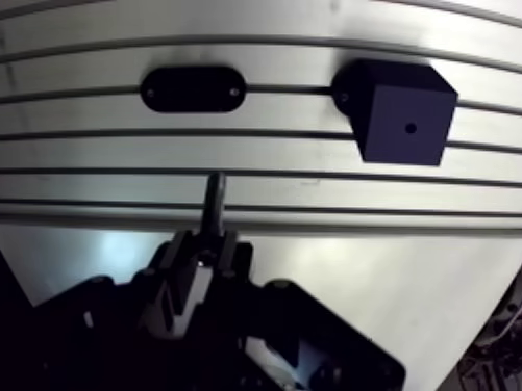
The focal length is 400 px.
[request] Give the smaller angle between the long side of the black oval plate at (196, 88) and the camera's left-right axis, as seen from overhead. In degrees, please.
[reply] Roughly 1 degree.
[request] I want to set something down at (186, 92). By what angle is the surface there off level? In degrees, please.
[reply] Roughly 17 degrees.
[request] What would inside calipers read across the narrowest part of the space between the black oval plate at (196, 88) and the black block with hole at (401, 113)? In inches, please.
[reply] Roughly 3.2 inches.
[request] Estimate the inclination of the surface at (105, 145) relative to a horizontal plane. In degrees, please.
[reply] Roughly 0 degrees.
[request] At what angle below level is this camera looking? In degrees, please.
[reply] Roughly 54 degrees.
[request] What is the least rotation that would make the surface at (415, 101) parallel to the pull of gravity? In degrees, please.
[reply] Roughly 89 degrees.
